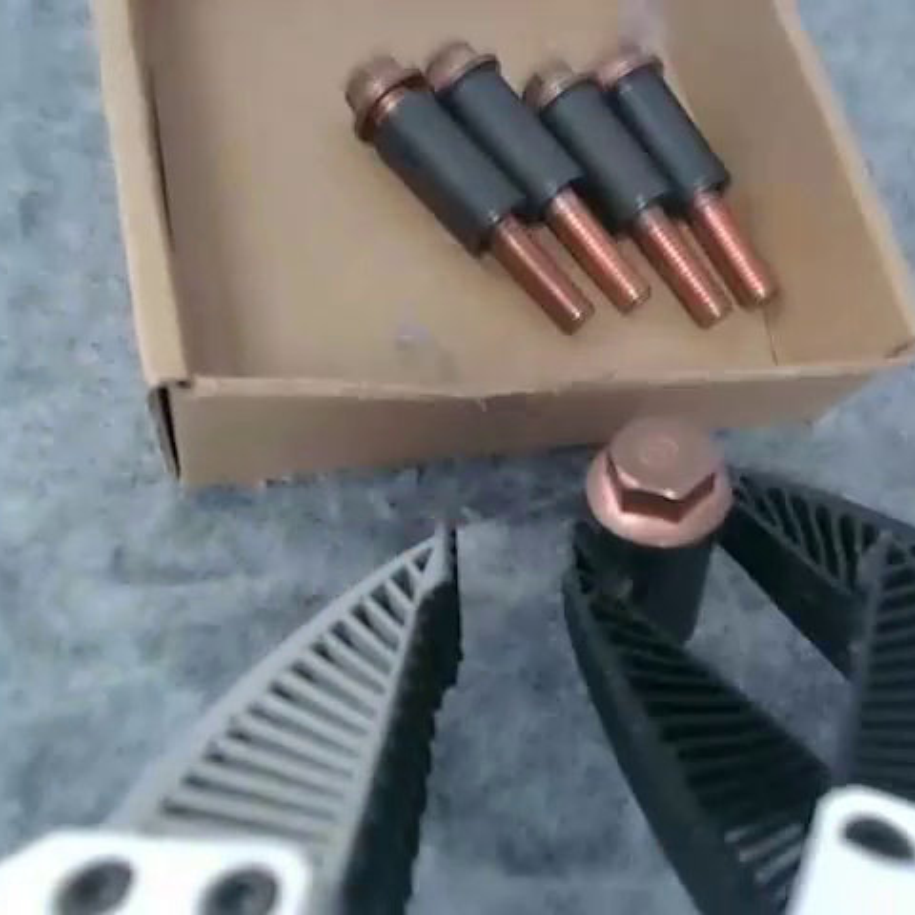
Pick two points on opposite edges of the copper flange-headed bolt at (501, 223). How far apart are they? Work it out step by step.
True size ~ 7.8 cm
Opposite edges: (356, 69), (589, 316)
Size in the image = sqrt((589 - 356)**2 + (316 - 69)**2) = 340 px
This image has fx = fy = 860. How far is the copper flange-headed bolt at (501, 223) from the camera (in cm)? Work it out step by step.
Depth = focal length * true size / size in the image = 860 * 7.8 / 340 = 19.7 cm
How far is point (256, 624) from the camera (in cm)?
15.7
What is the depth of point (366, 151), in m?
0.211
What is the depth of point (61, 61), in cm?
19.7
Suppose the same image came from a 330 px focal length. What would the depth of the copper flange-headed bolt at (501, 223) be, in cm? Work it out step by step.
Depth = focal length * true size / size in the image = 330 * 7.8 / 340 = 7.6 cm
